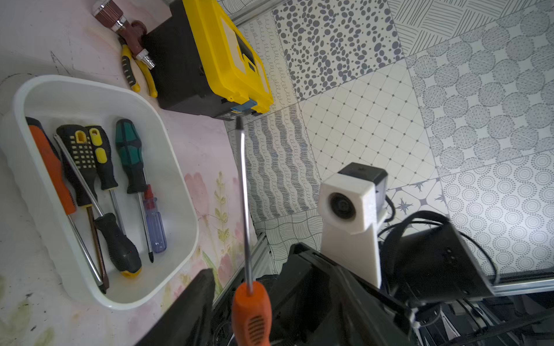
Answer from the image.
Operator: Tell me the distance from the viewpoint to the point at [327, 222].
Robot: 15.1 centimeters
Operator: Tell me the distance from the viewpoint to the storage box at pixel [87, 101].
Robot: 24.2 centimeters
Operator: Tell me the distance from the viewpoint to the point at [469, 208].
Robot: 59.7 centimeters
